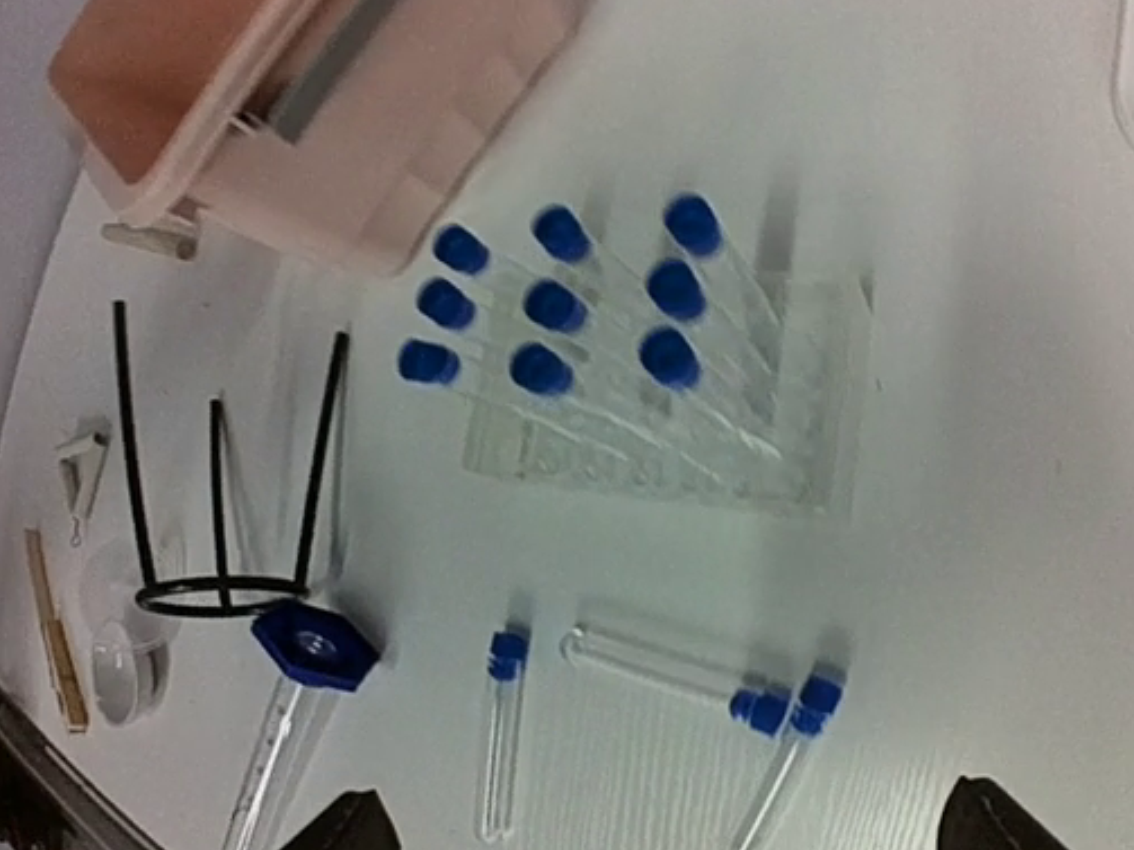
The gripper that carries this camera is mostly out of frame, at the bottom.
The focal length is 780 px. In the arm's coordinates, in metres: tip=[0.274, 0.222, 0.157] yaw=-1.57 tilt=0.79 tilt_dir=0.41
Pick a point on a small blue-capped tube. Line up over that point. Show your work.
Small blue-capped tube: at (821, 695)
Spot straight below the gripper: (846, 714)
Gap right in the picture ≈ -0.007 m
Gap up in the picture ≈ 0.007 m
Picture right, in the arm's axes = (cos(yaw), sin(yaw)) = (cos(-1.57), sin(-1.57)) = (0.001, -1.000)
Picture up, in the arm's axes = (-sin(yaw), cos(yaw)) = (1.000, 0.001)
Move = gap right × picture right + gap up × picture up = -0.007 × (0.001, -1.000) + 0.007 × (1.000, 0.001) = (0.007, 0.007) m
Target = tip + move = (0.274, 0.222) + (0.007, 0.007) = (0.281, 0.229) m
Distance to move = √(0.007² + 0.007²) = 0.010 m
Already lined up (within 0.02 m)? 0.010 < 0.02, so yes
